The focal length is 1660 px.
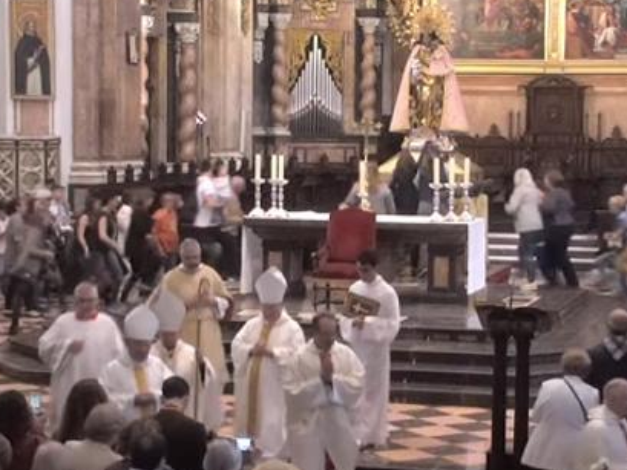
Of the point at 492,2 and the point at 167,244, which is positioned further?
the point at 492,2

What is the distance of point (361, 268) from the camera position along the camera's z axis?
38.8ft

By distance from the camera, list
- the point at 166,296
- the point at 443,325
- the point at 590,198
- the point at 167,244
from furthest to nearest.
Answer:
the point at 590,198 → the point at 167,244 → the point at 443,325 → the point at 166,296

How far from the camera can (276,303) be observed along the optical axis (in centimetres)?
1095

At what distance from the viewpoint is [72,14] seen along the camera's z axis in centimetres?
2166

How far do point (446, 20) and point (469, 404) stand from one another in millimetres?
7426

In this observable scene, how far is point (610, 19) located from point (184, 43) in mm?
8874

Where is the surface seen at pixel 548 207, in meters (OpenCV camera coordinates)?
(2.82, -0.33, 19.91)

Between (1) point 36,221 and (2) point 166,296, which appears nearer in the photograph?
(2) point 166,296

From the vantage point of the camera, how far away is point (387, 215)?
18.8 metres

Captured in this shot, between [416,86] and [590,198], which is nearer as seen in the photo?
[416,86]

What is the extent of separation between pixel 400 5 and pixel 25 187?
13.0 m

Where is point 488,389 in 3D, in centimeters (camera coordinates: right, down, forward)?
(150, 133, 1425)

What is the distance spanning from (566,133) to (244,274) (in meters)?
14.7

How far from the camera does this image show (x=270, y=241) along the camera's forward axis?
18.0 metres

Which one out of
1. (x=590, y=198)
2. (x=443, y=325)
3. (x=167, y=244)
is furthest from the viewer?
(x=590, y=198)

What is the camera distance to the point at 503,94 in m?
32.1

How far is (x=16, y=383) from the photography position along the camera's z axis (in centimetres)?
1473

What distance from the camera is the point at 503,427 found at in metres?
10.5

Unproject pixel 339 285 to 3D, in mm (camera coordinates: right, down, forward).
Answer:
(252, 489, 16064)

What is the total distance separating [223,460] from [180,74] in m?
20.4

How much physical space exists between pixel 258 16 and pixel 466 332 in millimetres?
16974

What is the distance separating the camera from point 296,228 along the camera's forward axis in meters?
17.9
